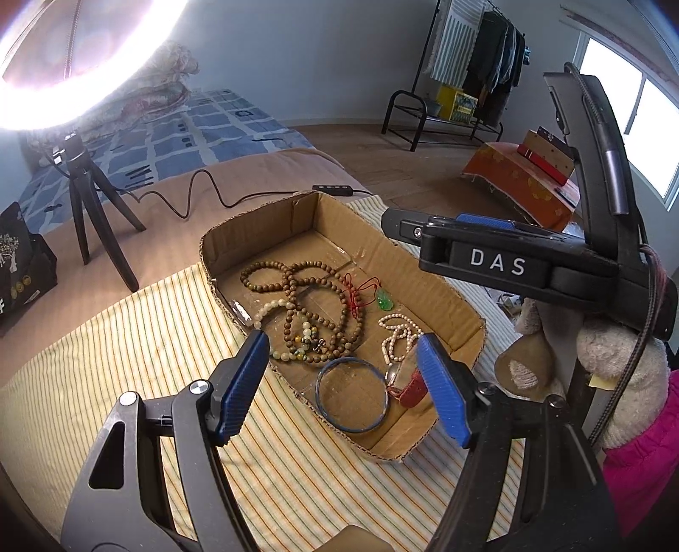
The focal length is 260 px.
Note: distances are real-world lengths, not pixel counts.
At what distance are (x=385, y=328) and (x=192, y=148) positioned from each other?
61.5cm

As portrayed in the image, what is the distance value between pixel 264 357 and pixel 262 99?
5.576ft

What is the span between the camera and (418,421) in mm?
181

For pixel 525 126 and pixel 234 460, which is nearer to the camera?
pixel 234 460

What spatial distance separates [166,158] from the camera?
48.5 cm

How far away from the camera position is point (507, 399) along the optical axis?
0.07m

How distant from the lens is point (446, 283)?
9.94 inches

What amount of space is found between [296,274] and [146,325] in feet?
0.60

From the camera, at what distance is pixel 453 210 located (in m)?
1.16

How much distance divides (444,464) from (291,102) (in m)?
1.85

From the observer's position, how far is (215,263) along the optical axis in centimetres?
26.5

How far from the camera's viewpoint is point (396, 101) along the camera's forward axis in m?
1.69

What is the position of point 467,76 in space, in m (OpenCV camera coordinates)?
(1.117, -1.681, 1.631)

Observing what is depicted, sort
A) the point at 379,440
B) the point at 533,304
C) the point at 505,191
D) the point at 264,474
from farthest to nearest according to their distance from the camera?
the point at 505,191, the point at 379,440, the point at 264,474, the point at 533,304

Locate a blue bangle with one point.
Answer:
(351,395)

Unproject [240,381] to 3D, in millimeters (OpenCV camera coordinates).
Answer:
(-35, 39, 81)

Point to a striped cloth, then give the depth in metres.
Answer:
(140, 340), 0.206 metres

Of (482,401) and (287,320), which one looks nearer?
(482,401)

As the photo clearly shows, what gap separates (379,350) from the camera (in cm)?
25.1
